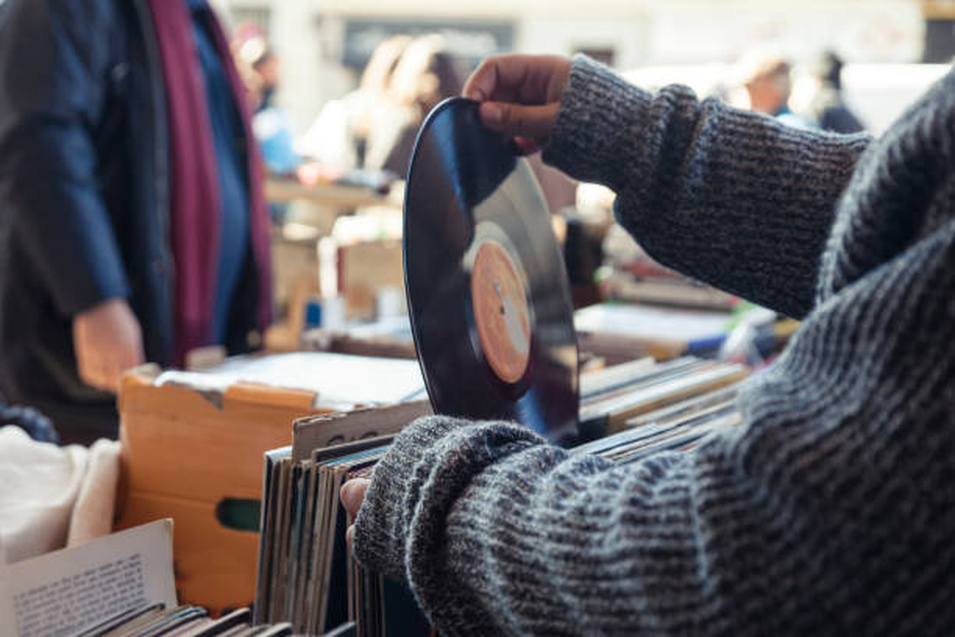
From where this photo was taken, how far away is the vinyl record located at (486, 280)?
approximately 1159 millimeters
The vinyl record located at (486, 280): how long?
approximately 285 millimeters
